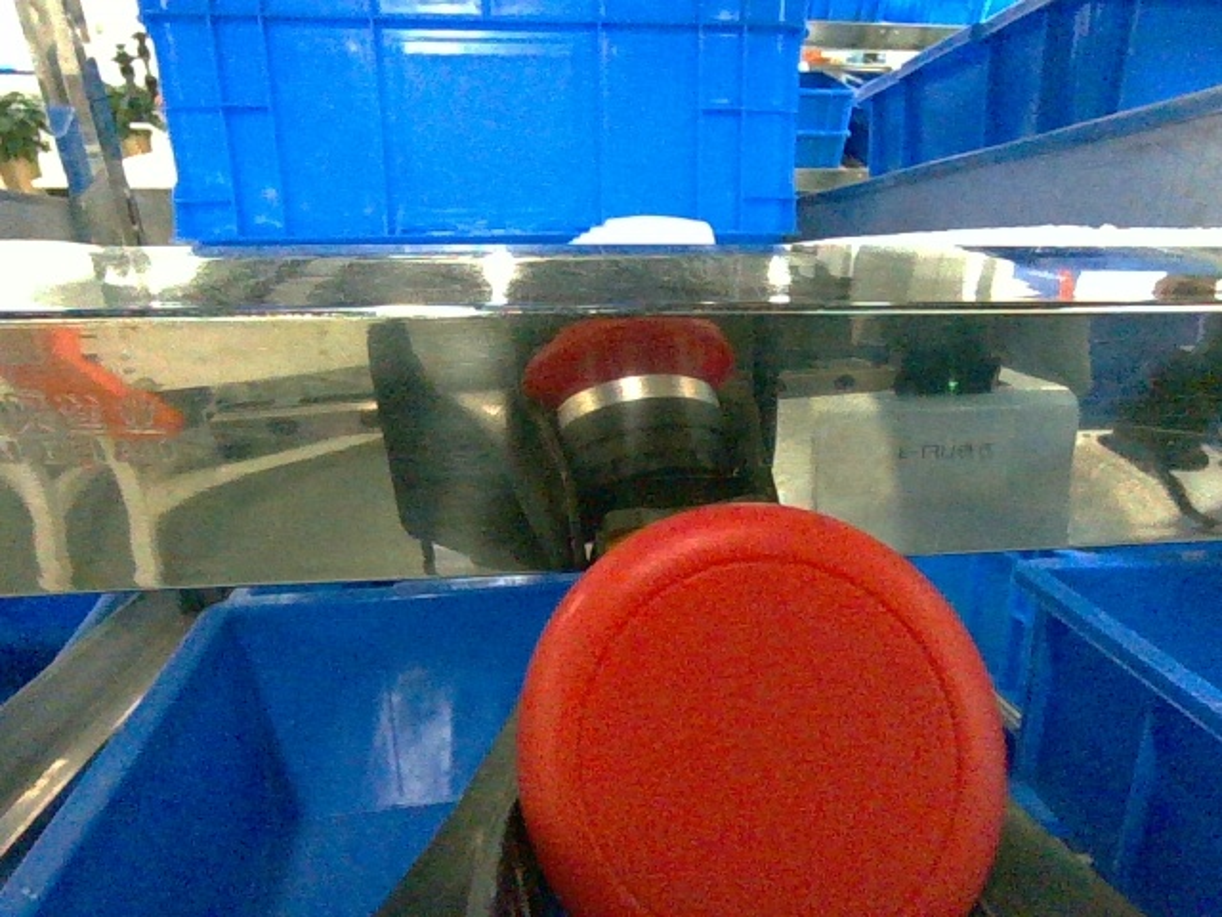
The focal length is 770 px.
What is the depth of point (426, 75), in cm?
47.9
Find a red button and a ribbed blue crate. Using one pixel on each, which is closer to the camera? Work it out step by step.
Red button: pixel (764, 717), depth: about 6.2 cm
Ribbed blue crate: pixel (478, 115), depth: about 49.0 cm
Depths: 6.2 < 49.0
Closer to the camera: red button
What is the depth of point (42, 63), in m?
0.69
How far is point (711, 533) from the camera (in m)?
0.06
